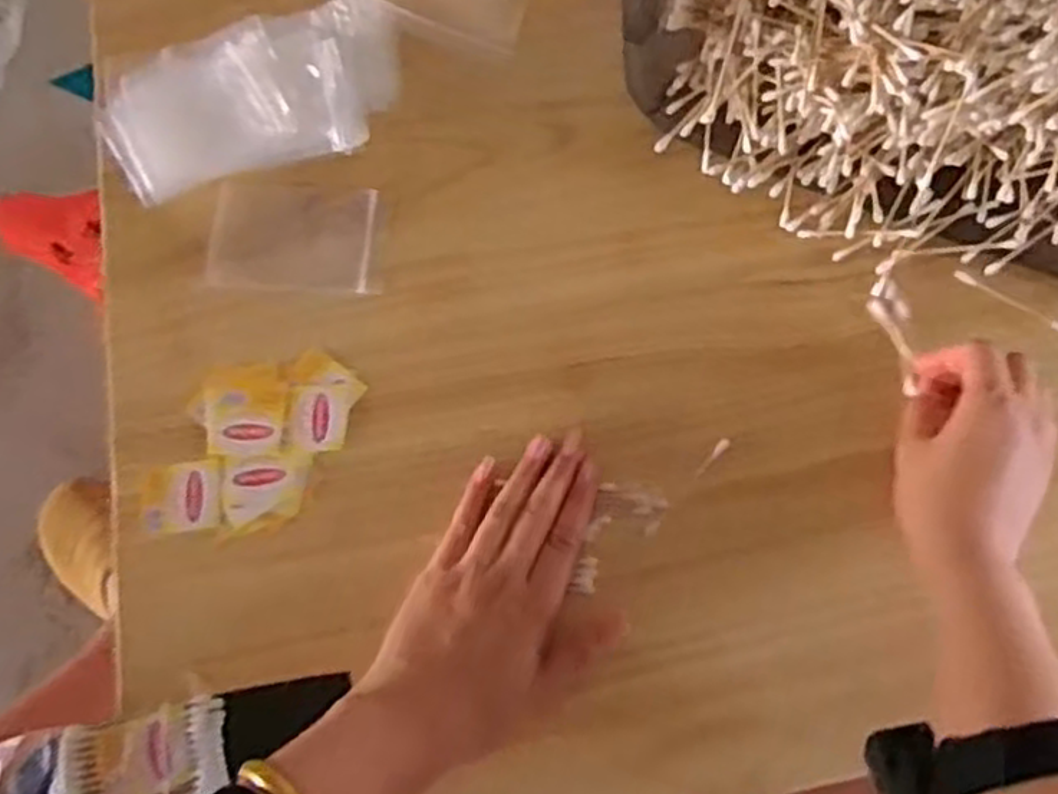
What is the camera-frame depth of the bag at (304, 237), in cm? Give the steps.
Opposite edges: (209, 232), (376, 243)
Physical size parallel to the image plane ≈ 10.1 cm
Apparent size = √((376 - 209)² + (243 - 232)²) = 167 px
Focal length ≈ 960 px
Depth = focal length × physical size / apparent size = 960 × 10.1 / 167 = 58.1 cm
